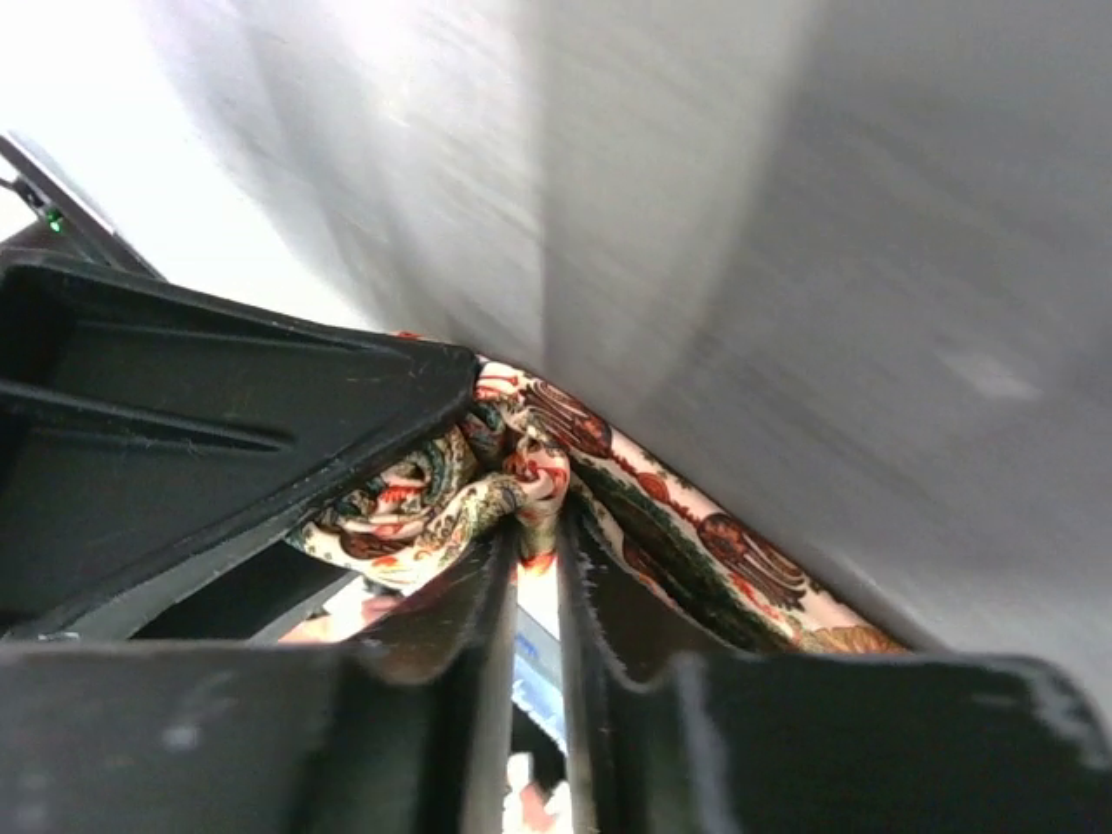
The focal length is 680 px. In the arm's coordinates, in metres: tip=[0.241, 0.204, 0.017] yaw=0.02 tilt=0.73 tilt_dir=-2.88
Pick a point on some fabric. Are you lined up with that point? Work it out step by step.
Fabric: at (530, 443)
Going straight down, the gripper lands at: (565, 487)
Gap right in the picture: about 0.000 m
Gap up in the picture: about 0.034 m
Picture right, in the arm's axes = (cos(yaw), sin(yaw)) = (cos(0.02), sin(0.02)) = (1.000, 0.020)
Picture up, in the arm's axes = (-sin(yaw), cos(yaw)) = (-0.020, 1.000)
Move = gap right * picture right + gap up * picture up = 0.000 * (1.000, 0.020) + 0.034 * (-0.020, 1.000) = (-0.001, 0.034) m
New position = tip + move = (0.241, 0.204) + (-0.001, 0.034) = (0.240, 0.238) m
Distance to move = sqrt((-0.001)^2 + 0.034^2) = 0.034 m
Lined up (within 0.02 m)? 0.034 >= 0.02, so no
